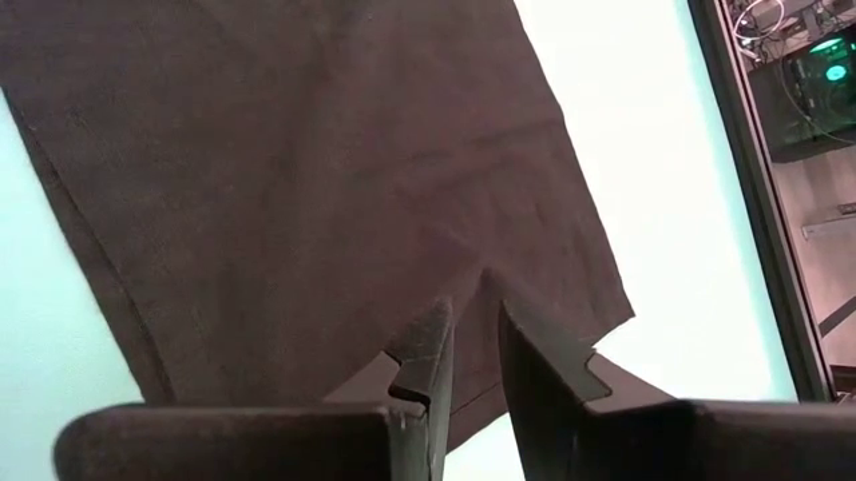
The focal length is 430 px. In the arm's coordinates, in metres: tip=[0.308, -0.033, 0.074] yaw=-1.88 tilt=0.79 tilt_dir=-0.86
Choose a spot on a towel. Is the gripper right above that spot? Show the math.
Towel: pixel (308, 174)
Where the gripper would land: (372, 335)
Offset right in the image ≈ -0.032 m
Offset up in the image ≈ 0.061 m
Image right, in the arm's axes = (cos(yaw), sin(yaw)) = (cos(-1.88), sin(-1.88)) = (-0.304, -0.953)
Image up, in the arm's axes = (-sin(yaw), cos(yaw)) = (0.953, -0.304)
Move = offset right × image right + offset up × image up = -0.032 × (-0.304, -0.953) + 0.061 × (0.953, -0.304) = (0.068, 0.012) m
Target = tip + move = (0.308, -0.033) + (0.068, 0.012) = (0.376, -0.021) m
Length of the move = √(0.068² + 0.012²) = 0.069 m
Lined up (within 0.02 m)? 0.069 ≥ 0.02, so no
